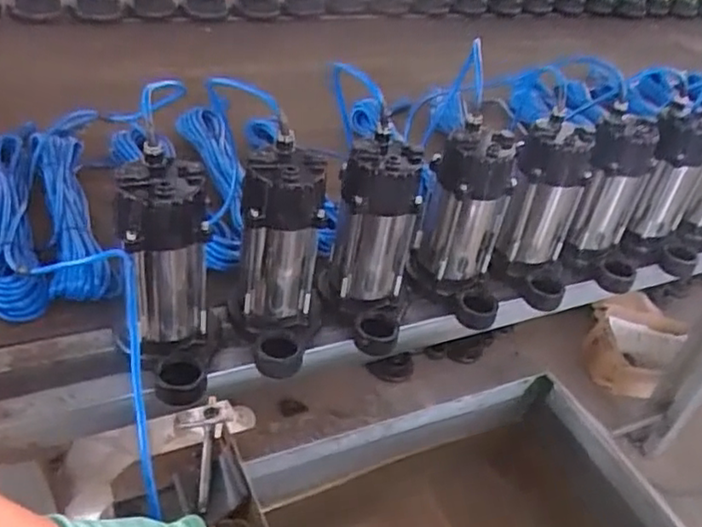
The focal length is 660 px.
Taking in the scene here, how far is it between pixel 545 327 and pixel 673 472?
0.522 metres

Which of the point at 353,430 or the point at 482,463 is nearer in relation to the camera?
the point at 353,430

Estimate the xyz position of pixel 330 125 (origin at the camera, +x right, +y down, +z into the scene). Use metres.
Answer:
(-0.042, -0.274, 1.314)

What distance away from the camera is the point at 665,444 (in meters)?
1.689

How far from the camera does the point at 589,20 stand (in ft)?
6.533

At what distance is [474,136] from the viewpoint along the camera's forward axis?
81.0cm

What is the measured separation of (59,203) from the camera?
2.994 feet

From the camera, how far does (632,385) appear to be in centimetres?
181.5

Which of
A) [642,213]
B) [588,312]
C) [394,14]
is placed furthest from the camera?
[588,312]

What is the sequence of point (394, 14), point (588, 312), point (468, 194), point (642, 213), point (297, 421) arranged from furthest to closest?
point (588, 312), point (394, 14), point (642, 213), point (468, 194), point (297, 421)

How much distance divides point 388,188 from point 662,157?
46.0 centimetres

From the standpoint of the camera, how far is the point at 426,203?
35.22 inches

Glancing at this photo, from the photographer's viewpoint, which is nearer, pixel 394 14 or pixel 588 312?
pixel 394 14

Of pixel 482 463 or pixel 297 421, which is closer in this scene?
pixel 297 421

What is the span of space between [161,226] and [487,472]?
2.200 ft

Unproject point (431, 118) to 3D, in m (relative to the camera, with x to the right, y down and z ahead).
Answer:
(0.126, -0.226, 1.032)

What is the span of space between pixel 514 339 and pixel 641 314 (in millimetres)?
385

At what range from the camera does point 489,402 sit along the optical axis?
0.843 meters

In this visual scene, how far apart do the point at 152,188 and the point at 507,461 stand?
0.704 meters

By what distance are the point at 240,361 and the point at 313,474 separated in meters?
0.159

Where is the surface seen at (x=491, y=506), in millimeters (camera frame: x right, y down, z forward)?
(222, 386, 1047)

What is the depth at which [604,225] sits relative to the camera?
3.272 feet

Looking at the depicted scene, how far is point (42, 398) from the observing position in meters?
0.714
